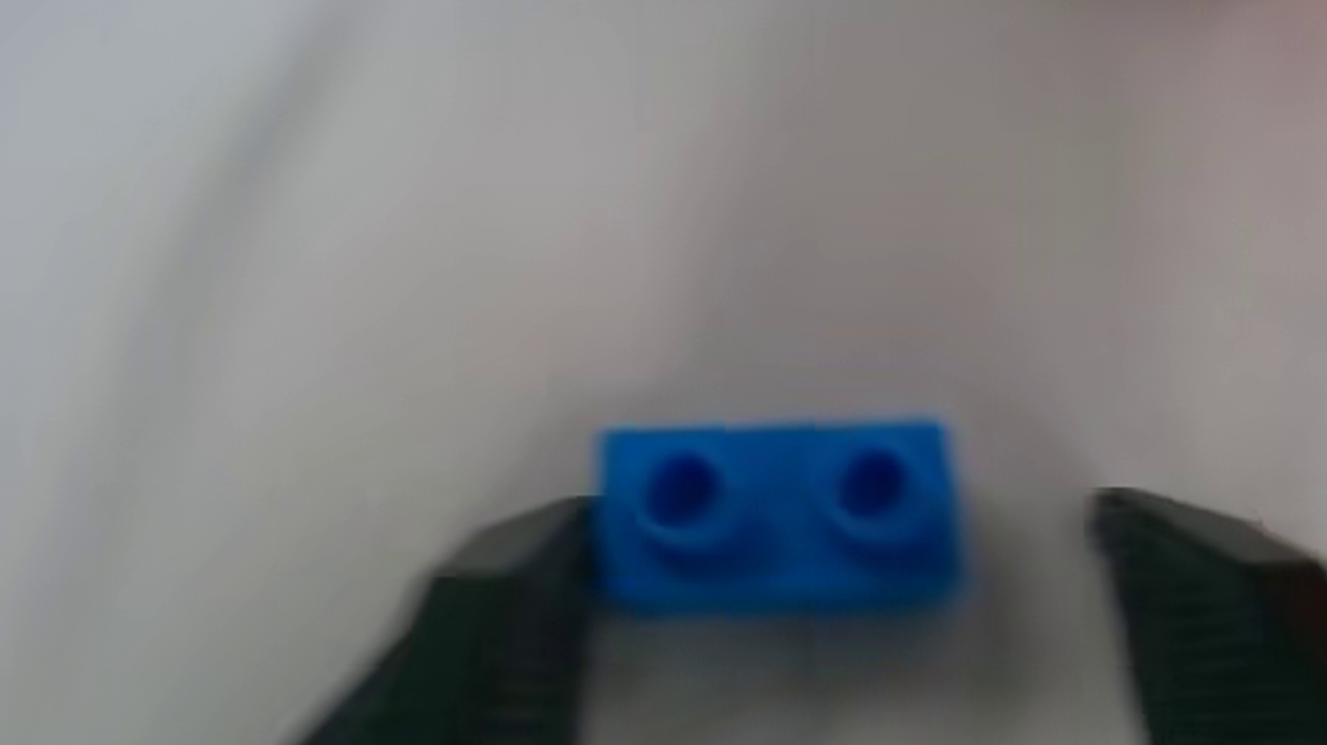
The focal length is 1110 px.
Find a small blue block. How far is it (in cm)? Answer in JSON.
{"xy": [779, 516], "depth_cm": 9.9}
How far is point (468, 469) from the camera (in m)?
0.11
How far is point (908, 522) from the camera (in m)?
0.10
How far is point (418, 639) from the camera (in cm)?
7.3
